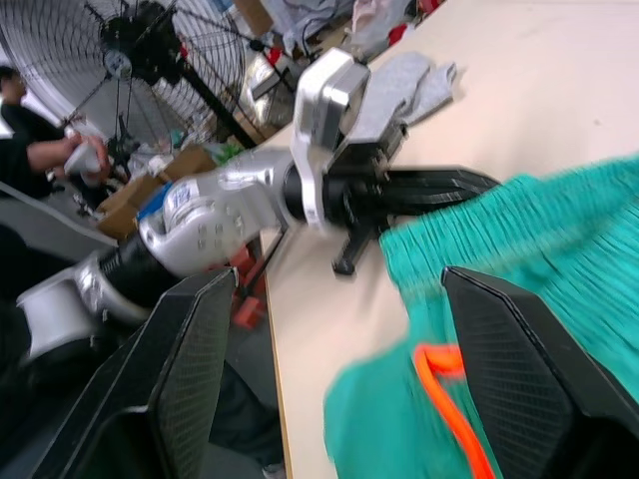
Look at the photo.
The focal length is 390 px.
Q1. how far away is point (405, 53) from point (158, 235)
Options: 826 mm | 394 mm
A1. 394 mm

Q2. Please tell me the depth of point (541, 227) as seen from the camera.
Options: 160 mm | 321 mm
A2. 160 mm

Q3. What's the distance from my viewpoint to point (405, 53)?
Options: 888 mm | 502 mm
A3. 502 mm

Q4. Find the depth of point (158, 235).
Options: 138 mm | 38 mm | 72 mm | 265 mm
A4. 265 mm

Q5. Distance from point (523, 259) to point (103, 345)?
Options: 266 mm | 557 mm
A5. 266 mm

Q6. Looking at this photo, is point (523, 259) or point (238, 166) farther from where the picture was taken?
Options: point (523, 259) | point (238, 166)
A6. point (238, 166)

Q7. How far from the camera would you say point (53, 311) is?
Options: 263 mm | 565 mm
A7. 263 mm

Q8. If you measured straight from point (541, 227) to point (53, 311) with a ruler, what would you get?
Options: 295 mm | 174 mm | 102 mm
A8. 295 mm

